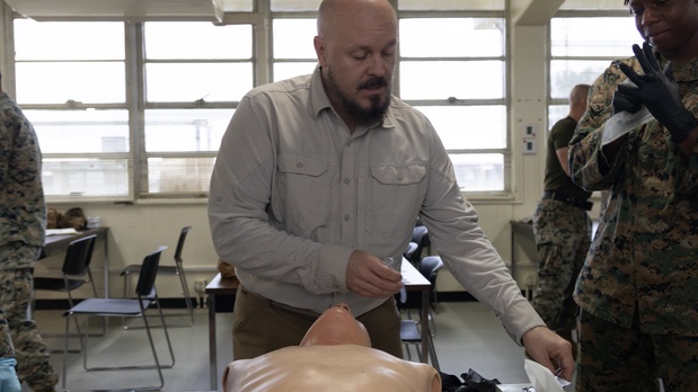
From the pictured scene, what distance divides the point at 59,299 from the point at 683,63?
5.75m

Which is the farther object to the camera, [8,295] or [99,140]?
[99,140]

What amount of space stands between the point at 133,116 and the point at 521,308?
17.5ft

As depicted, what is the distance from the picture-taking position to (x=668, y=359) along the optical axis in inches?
65.2

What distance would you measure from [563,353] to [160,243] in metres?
5.15

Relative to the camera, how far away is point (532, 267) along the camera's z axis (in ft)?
20.4

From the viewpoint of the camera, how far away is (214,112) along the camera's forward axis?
6.19 metres

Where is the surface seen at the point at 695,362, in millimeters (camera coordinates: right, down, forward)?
(848, 405, 1613)

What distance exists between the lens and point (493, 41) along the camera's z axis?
6299 mm

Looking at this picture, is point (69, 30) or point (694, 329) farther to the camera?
point (69, 30)

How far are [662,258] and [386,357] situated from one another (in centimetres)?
92

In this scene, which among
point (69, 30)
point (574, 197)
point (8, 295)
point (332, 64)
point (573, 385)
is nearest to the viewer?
point (332, 64)

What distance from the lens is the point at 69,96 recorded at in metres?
6.11

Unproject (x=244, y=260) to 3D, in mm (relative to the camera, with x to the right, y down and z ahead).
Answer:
(-243, 149, 1508)

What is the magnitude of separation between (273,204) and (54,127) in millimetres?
5271

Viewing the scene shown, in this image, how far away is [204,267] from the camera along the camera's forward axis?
6.13 m

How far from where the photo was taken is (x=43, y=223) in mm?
3464

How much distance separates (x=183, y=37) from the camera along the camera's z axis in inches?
240

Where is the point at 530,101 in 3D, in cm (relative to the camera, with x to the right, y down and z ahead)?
(177, -92, 626)

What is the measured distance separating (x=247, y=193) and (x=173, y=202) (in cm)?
471

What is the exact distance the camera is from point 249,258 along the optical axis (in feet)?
4.90

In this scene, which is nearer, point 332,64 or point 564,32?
point 332,64

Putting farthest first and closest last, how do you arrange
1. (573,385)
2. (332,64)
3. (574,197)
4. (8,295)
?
(574,197)
(8,295)
(573,385)
(332,64)
